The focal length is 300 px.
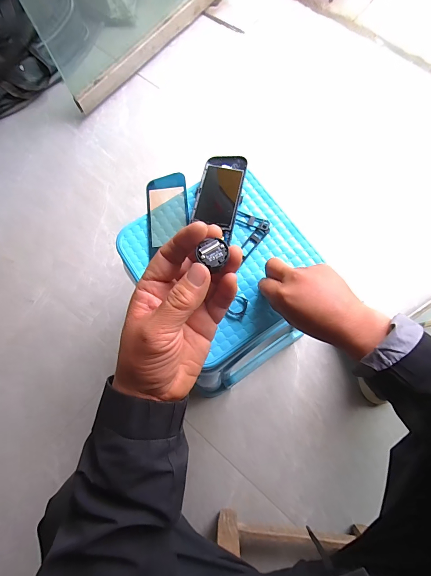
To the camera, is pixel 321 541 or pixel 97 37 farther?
pixel 97 37

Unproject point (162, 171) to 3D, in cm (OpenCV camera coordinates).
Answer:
(-18.9, -41.4, 105.3)

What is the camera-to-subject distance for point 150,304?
251 millimetres

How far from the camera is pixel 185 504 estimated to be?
0.749m

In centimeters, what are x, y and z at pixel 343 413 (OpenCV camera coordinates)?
(35.9, 35.0, 82.8)

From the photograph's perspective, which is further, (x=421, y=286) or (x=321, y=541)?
(x=421, y=286)

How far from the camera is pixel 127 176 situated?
3.415 feet

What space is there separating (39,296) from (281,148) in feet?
3.564

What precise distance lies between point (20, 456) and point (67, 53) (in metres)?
1.364

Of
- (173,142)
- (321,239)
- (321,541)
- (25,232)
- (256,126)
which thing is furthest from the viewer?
(321,239)

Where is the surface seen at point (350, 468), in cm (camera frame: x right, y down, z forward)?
(35.4, 47.4, 78.1)

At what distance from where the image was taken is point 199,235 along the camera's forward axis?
0.234 metres

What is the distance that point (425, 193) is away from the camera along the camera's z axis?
1.146 meters

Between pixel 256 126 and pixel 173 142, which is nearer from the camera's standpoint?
pixel 173 142

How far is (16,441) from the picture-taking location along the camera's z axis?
928 millimetres

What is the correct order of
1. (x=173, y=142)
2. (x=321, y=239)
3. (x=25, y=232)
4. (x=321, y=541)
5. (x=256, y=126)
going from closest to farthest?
1. (x=321, y=541)
2. (x=25, y=232)
3. (x=173, y=142)
4. (x=256, y=126)
5. (x=321, y=239)

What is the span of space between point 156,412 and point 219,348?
19.2cm

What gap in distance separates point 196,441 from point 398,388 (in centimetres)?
62.7

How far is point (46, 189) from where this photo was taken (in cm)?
101.3

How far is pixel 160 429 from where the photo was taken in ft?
0.824

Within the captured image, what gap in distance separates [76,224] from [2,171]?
1.139 ft

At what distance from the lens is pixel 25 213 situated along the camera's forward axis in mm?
984

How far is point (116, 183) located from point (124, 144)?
16.2 centimetres
